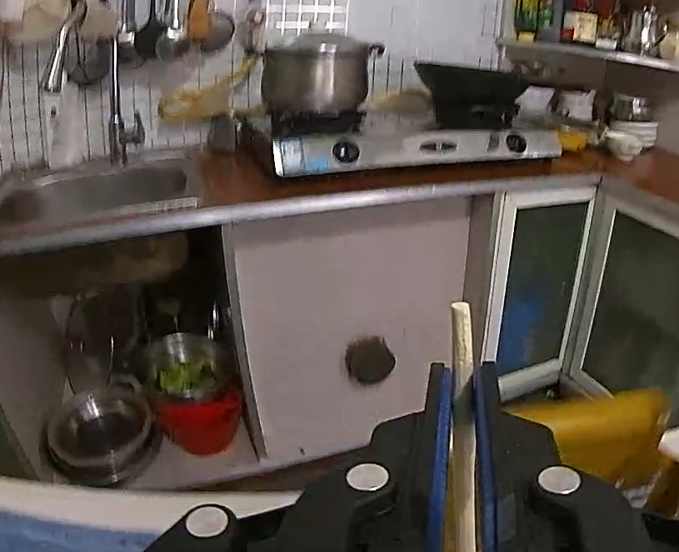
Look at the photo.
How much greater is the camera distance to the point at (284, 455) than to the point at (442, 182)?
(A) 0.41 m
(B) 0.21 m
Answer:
(B) 0.21 m
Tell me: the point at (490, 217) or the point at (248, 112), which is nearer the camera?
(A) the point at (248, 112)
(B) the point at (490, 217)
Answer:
(B) the point at (490, 217)
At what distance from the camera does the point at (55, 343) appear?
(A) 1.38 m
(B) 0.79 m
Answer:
(A) 1.38 m
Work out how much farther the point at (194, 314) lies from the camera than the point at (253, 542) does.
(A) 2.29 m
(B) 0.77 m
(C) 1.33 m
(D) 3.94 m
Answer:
(C) 1.33 m
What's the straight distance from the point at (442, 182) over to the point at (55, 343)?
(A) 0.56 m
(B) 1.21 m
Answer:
(B) 1.21 m
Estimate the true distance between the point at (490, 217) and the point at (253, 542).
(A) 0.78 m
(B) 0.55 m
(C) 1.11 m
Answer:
(C) 1.11 m
